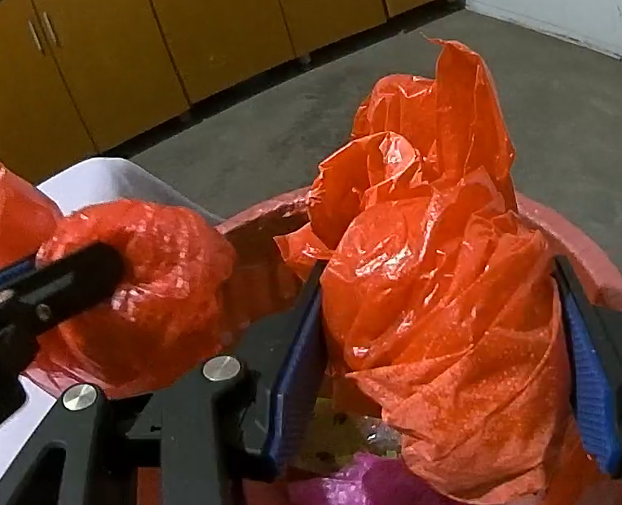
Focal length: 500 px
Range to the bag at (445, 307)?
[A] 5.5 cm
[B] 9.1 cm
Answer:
B
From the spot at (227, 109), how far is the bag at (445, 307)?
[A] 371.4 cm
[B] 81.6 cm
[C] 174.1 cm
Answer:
C
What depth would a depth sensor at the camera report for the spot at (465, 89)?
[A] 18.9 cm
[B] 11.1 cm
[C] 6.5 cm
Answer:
B
